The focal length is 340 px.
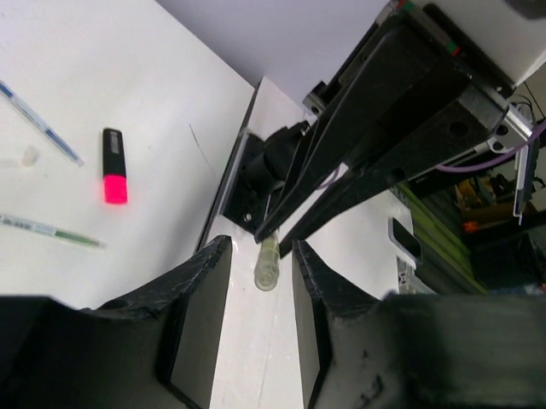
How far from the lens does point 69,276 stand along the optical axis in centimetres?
34.8

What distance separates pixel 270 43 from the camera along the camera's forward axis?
0.686m

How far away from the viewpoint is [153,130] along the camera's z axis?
1.622 feet

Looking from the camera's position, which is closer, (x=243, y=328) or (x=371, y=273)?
(x=243, y=328)

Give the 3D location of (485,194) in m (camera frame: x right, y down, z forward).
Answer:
(2.656, -0.162, 4.144)

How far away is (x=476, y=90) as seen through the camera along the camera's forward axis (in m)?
0.128

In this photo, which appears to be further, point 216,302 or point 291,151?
point 291,151

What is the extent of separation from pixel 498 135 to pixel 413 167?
0.123ft

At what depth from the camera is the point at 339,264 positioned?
2.217 ft

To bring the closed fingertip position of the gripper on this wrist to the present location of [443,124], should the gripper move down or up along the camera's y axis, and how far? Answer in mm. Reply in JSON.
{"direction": "up", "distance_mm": 50}

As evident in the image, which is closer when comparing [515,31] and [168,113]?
[515,31]

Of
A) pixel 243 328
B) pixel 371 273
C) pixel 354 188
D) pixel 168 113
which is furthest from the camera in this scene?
pixel 371 273

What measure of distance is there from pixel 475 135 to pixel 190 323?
0.125m

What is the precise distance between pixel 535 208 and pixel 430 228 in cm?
123.4

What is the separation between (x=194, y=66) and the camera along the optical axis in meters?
0.610

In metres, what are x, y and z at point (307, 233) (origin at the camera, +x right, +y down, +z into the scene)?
(0.018, 0.014, 0.179)

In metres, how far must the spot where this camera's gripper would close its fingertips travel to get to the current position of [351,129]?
0.067

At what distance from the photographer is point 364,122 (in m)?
0.148

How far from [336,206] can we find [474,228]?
4.581m

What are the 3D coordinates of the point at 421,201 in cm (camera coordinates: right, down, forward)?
(157.8, -6.5, 354.0)

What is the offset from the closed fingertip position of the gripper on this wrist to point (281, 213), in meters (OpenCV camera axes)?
(0.010, -0.014, 0.030)

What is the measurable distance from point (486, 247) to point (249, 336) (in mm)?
4207

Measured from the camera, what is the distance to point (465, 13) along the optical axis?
12.5 cm

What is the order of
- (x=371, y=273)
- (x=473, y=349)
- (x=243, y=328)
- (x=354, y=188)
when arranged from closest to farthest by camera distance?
(x=473, y=349) < (x=354, y=188) < (x=243, y=328) < (x=371, y=273)

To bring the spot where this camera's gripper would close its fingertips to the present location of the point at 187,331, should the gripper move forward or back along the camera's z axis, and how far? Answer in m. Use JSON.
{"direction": "back", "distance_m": 0.069}

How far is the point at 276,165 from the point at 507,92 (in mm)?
376

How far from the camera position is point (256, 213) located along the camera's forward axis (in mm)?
552
